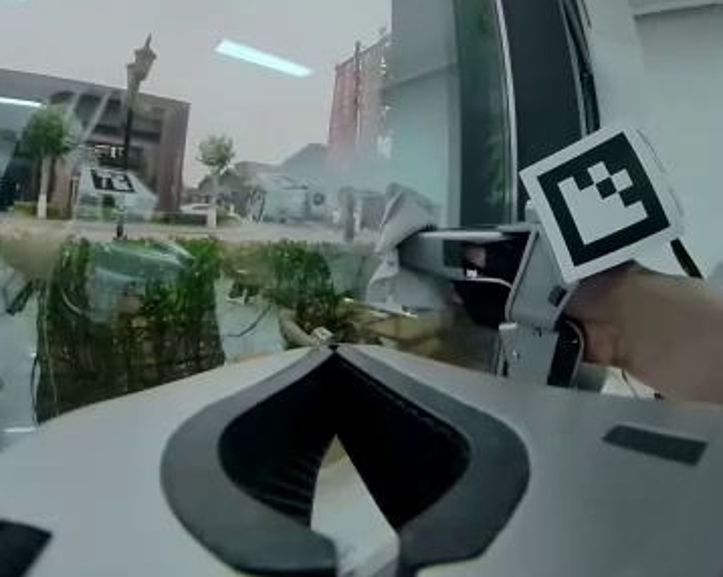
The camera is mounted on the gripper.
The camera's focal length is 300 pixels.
Query: How far from the camera would you say the surface at (477,168) is? [cm]
Result: 53.1
Query: For the surface at (453,198) and the surface at (574,136), whose distance to the camera is larger?
Result: surface at (453,198)
Query: Is the surface at (497,61) more distant from the camera than 85cm? True or false?
Result: false
